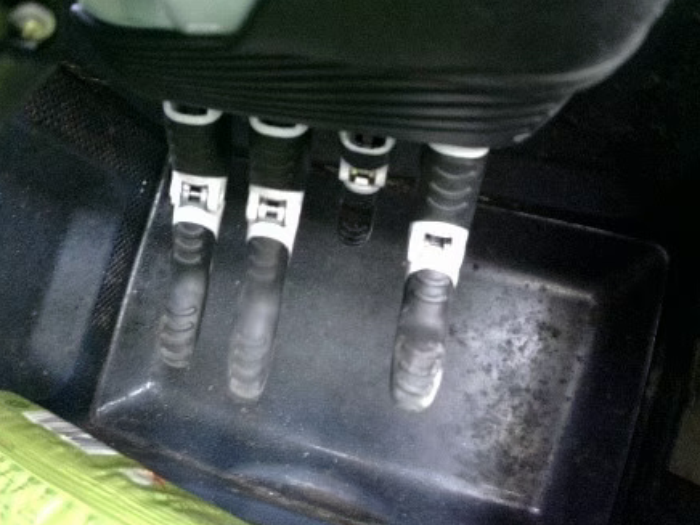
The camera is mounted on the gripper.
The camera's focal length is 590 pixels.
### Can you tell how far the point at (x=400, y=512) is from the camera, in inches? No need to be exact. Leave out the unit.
12

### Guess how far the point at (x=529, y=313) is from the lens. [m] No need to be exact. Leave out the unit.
0.32

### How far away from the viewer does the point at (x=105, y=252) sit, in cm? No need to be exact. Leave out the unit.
33

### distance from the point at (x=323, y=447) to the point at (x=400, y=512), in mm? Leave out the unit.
60

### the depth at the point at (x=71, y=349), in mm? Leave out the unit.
315

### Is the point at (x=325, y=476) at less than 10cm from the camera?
Nope

